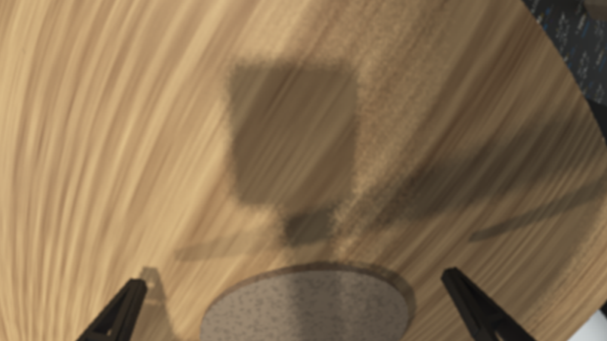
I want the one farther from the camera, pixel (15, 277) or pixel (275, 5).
Pixel (15, 277)
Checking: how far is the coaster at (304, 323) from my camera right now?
Approx. 12.4cm
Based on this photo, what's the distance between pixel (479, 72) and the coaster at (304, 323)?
Approx. 11.8cm
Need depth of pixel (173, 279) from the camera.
Approx. 11.1cm
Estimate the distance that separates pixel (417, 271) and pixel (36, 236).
Approx. 16.4cm
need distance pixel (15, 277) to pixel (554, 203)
Approx. 27.5cm
